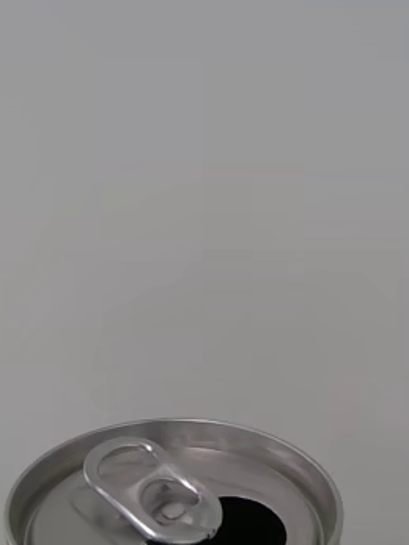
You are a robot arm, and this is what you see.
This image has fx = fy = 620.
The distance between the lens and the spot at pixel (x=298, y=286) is 29.2 cm.
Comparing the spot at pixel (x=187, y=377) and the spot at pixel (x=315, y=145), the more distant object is the spot at pixel (x=187, y=377).
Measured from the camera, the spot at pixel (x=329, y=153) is 27.5 cm away.
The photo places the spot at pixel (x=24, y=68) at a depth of 32.1 cm.
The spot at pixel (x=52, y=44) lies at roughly 31.2 cm from the camera.
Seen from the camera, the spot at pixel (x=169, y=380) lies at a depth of 33.0 cm.
